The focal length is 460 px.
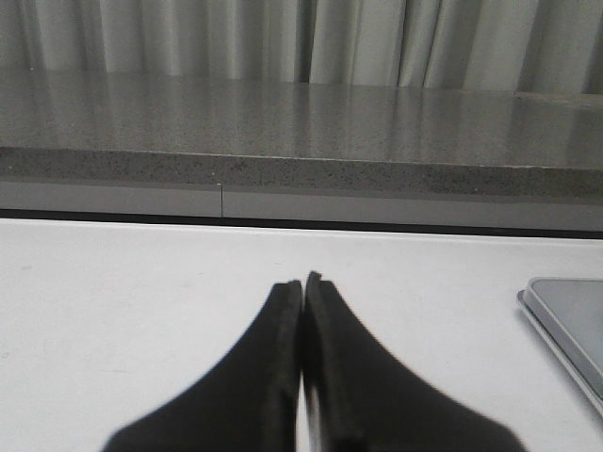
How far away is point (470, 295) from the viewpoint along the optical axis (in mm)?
471

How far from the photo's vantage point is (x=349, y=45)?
44.20 inches

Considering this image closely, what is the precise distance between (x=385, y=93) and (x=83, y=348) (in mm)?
825

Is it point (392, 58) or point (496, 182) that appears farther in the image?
point (392, 58)

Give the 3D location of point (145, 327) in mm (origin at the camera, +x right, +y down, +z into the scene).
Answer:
(-136, 106, 404)

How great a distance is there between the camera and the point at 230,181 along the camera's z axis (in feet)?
1.85

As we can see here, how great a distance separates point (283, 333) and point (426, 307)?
38.4cm

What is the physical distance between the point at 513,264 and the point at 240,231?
32.5 centimetres

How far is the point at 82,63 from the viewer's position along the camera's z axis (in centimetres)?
116.5

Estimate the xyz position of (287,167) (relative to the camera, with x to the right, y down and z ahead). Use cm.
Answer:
(-1.7, -4.6, 55.5)

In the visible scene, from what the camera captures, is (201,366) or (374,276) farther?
(374,276)

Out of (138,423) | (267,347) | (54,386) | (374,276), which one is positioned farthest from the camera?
(374,276)

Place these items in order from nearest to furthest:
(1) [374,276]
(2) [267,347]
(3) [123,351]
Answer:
(2) [267,347]
(3) [123,351]
(1) [374,276]

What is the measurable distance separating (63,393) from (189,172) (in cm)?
28.6

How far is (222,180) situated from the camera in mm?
562

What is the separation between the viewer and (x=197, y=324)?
410mm

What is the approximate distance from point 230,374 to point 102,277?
442 millimetres

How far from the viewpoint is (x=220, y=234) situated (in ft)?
1.87

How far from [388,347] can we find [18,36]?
1169mm

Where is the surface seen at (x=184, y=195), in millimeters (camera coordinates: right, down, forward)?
(-147, -12, 576)

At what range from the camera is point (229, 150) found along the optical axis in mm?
568

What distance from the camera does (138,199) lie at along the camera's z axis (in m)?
0.58

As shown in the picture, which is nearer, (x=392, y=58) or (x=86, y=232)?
(x=86, y=232)
